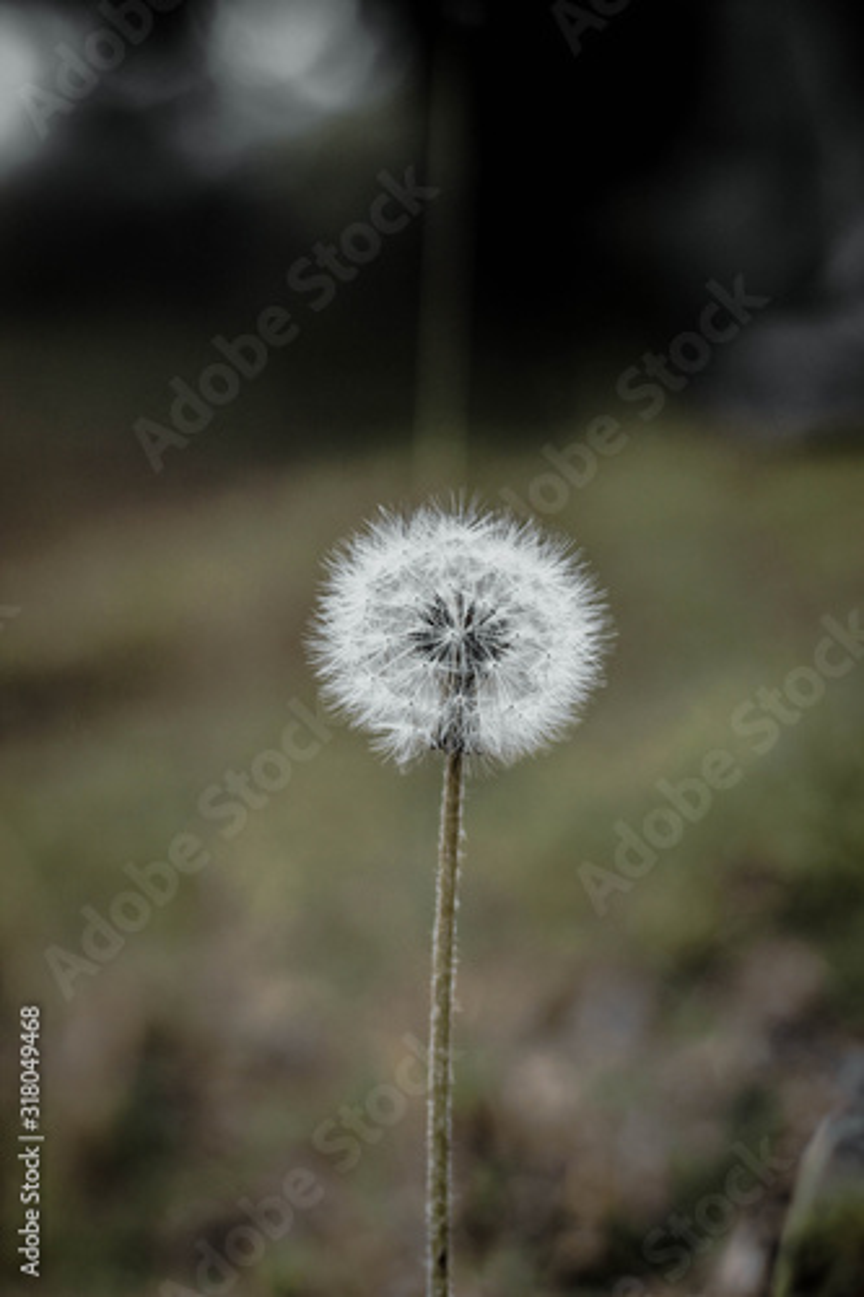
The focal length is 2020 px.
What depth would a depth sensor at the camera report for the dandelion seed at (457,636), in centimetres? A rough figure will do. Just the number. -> 30
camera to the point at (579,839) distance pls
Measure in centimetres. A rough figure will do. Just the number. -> 37
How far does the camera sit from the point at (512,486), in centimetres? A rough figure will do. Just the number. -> 38
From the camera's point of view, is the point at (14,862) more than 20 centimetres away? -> yes
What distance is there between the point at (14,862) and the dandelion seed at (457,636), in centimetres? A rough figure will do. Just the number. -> 11
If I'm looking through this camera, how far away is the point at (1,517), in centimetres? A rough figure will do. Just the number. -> 37
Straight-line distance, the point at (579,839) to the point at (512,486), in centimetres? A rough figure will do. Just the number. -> 7
